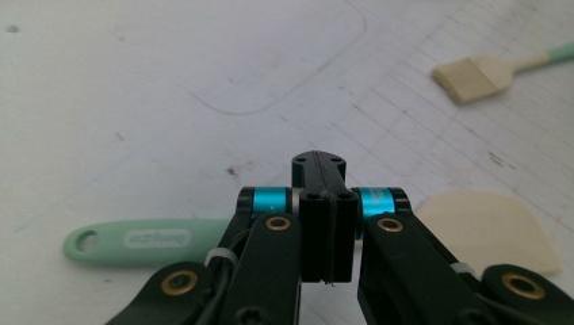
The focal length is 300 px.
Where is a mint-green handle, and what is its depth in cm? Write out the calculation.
Location: (159, 241)
Opposite edges: (146, 220), (146, 264)
Apparent size = 264 − 220 = 44 px
Actual size ≈ 1.8 cm
Depth = focal length × actual size / apparent size = 300 × 1.8 / 44 = 12.3 cm
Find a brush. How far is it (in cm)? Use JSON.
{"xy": [475, 77], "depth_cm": 18.6}
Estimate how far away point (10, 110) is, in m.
0.141
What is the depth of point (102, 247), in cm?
11.1
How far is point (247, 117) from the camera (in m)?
0.157
